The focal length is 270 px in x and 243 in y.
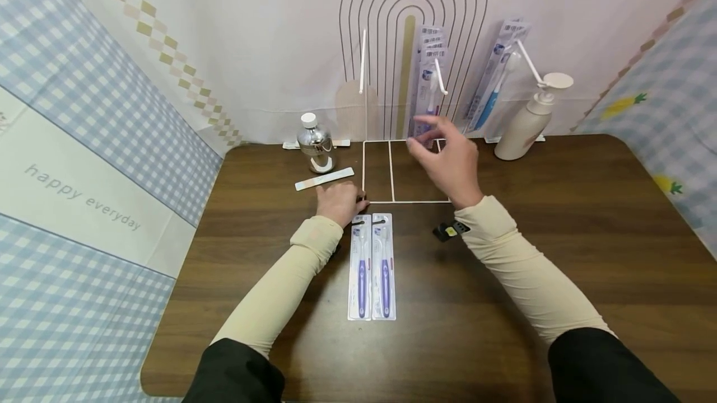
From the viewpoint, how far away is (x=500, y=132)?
667mm

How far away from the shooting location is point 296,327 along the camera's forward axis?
464 mm

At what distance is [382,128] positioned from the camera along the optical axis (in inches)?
26.33

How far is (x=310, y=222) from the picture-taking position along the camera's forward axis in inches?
17.89

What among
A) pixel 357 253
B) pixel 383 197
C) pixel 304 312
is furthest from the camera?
pixel 383 197

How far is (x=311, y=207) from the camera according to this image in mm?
604

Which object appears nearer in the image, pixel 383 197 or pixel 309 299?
pixel 309 299

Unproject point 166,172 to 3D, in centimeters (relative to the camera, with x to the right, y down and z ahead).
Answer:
(-35.8, -6.2, 50.5)

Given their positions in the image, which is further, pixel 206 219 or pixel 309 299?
pixel 206 219

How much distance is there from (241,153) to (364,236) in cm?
43.6

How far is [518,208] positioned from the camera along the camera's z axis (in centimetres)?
56.9

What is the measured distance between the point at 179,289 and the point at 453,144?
57.3 cm

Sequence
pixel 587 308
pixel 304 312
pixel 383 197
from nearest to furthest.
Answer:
1. pixel 587 308
2. pixel 304 312
3. pixel 383 197

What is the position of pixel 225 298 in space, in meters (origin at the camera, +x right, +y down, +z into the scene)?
(-0.244, 0.200, 0.498)

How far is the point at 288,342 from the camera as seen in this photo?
452 millimetres

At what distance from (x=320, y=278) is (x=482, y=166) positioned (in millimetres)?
475

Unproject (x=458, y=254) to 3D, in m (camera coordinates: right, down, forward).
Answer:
(0.197, 0.112, 0.514)

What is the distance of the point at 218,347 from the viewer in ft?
1.031

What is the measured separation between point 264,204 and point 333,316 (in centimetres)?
31.1

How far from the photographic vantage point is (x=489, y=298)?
0.476m

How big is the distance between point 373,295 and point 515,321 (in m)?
0.242

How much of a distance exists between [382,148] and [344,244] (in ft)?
0.973
